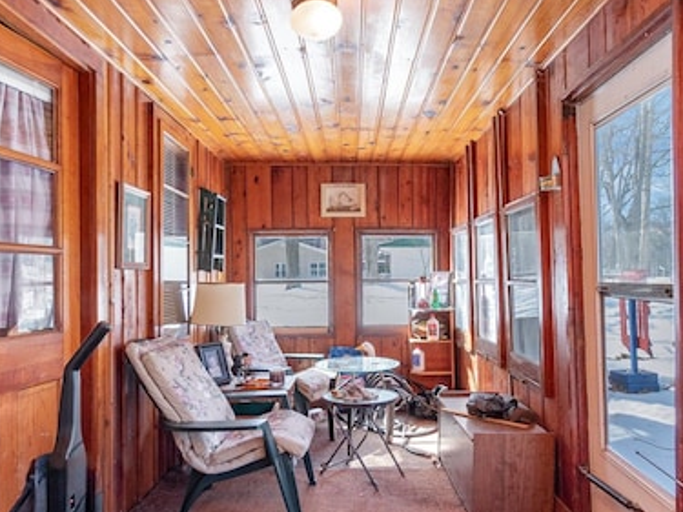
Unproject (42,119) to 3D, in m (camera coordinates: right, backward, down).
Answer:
(-1.36, -2.54, -0.62)

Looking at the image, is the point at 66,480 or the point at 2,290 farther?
the point at 2,290

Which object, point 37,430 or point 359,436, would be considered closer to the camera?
point 37,430

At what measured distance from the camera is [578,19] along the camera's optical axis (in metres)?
2.37

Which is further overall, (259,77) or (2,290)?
(259,77)

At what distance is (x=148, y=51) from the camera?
279 cm

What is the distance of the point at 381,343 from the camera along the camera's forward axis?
5.46m

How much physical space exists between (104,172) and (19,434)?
1.31 meters

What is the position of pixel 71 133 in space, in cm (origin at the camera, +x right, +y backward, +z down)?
(-133, -272, -60)

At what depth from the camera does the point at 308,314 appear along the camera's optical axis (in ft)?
18.3

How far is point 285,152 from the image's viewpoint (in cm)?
506

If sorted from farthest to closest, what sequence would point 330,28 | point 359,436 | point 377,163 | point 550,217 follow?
1. point 377,163
2. point 359,436
3. point 550,217
4. point 330,28

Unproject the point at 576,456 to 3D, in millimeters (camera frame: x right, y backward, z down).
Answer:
(1185, -2516, 1008)

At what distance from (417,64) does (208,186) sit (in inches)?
104

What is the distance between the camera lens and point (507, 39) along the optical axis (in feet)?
8.42

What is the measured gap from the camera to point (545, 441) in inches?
108

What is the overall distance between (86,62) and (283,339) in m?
3.42

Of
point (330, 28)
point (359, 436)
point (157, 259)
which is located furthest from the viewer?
point (359, 436)

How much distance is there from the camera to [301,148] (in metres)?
4.90

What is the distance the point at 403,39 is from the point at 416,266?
3.30m

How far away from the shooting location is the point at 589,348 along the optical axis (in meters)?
2.49

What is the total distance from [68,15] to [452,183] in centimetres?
384

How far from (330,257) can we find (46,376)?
11.0ft
